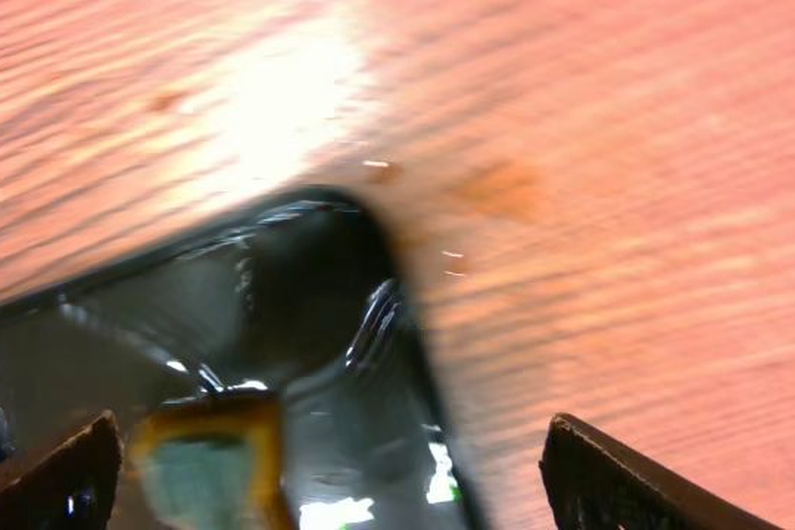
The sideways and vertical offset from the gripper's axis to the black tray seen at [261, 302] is 1.1 inches to the left and 0.8 inches down.
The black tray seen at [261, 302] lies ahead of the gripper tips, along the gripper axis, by 3.6 inches.
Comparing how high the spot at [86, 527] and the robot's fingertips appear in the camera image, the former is lower.
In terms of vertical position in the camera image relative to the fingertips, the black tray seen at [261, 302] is further up.
